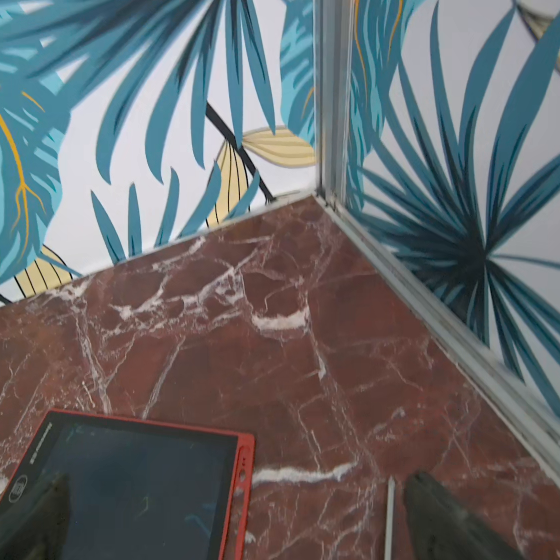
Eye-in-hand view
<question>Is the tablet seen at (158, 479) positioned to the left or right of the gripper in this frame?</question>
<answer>left</answer>
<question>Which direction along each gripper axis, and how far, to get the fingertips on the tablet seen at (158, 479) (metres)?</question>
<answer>left: 0.07, down: 0.18, forward: 0.13</answer>
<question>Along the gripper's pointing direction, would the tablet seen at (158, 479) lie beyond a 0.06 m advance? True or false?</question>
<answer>True.</answer>
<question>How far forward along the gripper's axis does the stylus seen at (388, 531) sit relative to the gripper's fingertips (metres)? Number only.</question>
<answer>0.08</answer>
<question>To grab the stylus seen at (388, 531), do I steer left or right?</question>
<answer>right</answer>
